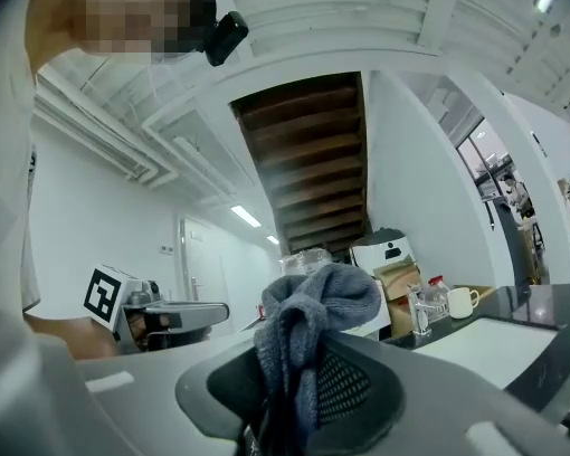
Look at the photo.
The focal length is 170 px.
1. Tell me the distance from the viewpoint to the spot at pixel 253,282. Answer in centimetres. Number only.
396.6
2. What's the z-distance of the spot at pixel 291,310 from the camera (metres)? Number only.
0.083
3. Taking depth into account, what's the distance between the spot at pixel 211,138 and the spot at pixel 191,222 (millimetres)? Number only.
1318
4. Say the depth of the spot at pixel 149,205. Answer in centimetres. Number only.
174.6
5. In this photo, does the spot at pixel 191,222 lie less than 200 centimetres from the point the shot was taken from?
no
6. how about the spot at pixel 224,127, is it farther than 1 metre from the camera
yes
